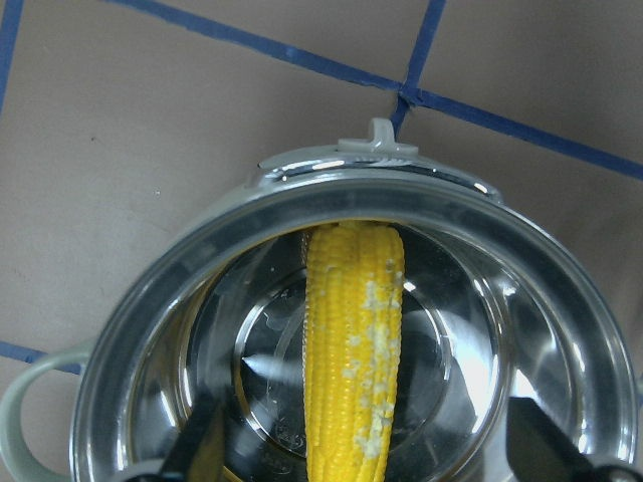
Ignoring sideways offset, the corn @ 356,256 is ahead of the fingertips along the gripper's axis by 7 centimeters.
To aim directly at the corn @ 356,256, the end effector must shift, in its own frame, up.
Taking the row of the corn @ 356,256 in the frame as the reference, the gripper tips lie below it.
